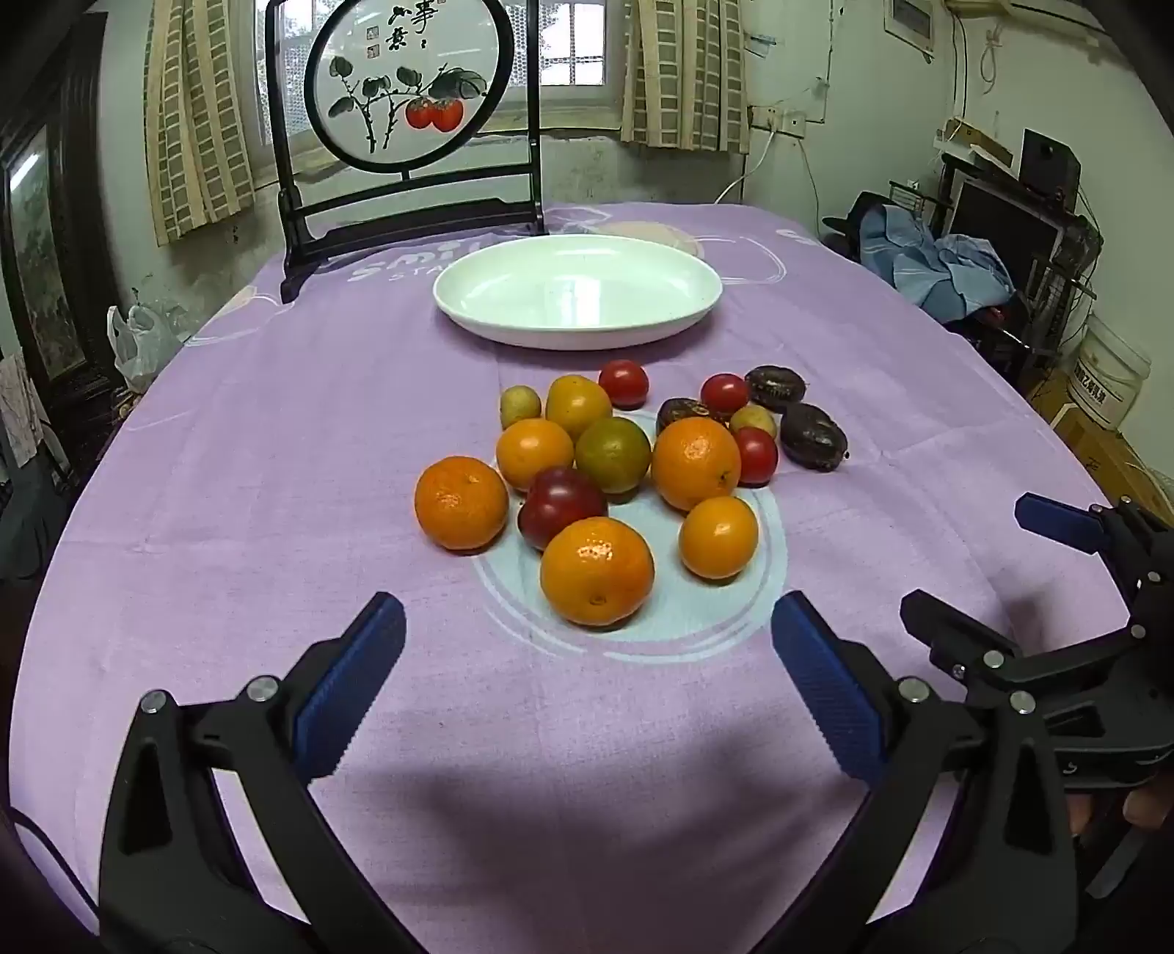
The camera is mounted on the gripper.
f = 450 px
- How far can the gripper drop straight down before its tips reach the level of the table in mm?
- ~54 mm
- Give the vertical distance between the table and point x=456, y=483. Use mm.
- ~29 mm
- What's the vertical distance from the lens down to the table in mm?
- ~171 mm
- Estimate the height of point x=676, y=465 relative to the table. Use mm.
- ~28 mm
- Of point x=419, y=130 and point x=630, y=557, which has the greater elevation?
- Point x=419, y=130
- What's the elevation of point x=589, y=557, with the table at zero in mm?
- ~36 mm
